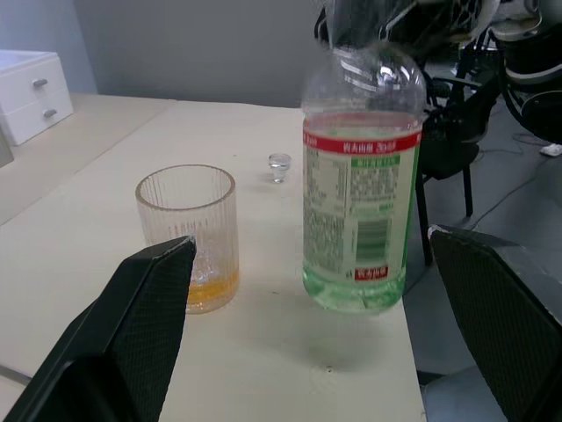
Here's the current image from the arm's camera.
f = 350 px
Quick one: depth of the spot at pixel [217, 262], in centimeters? -> The depth is 24.3 centimetres.
Give an estimate of the distance between the spot at pixel [345, 326] and the spot at pixel [221, 259]. Report lengths in centimeters. -> It's about 10.5 centimetres.
Can you tell how far the spot at pixel [221, 259] is from the camera, in centimeters? -> The camera is 24.5 centimetres from the spot at pixel [221, 259].
Find the depth of the spot at pixel [345, 326]. Report lengths in centimeters. -> 26.1 centimetres.
So how much further back is the spot at pixel [73, 186] than the spot at pixel [18, 386], then, in centimeters? -> Roughly 20.3 centimetres farther from the camera.
Is the spot at pixel [329, 126] in excess of 7 centimetres from the lens? Return a boolean. -> True
Tell me the distance between the camera and the spot at pixel [130, 288]. Report lengths in centimeters. -> The spot at pixel [130, 288] sits about 6.7 centimetres away.
